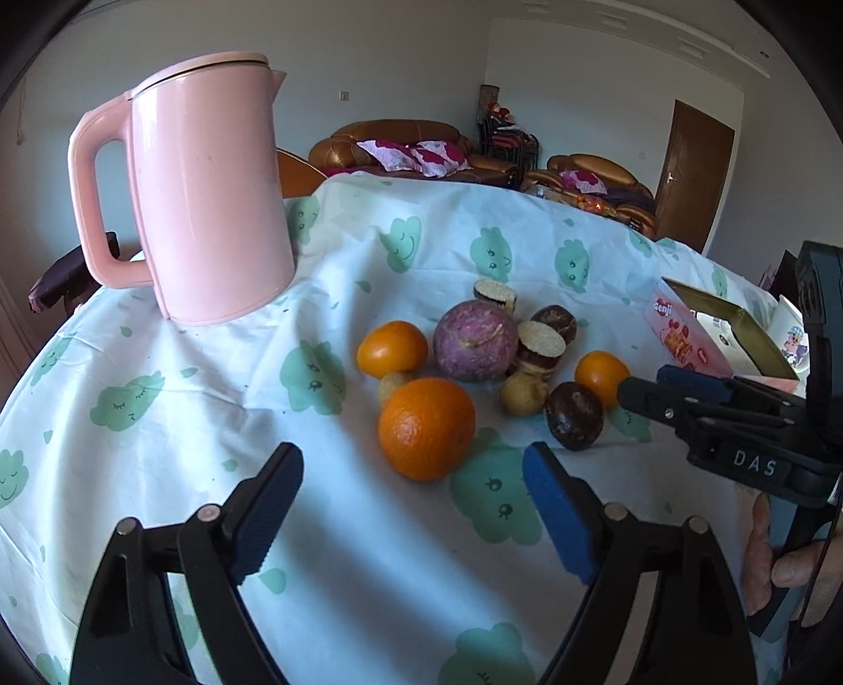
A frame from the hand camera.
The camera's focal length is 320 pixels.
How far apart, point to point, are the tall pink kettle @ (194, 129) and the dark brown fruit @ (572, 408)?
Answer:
Around 299 mm.
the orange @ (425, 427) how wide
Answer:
That'd be about 42 mm.
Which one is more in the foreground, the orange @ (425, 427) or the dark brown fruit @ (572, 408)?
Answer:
The nearer one is the orange.
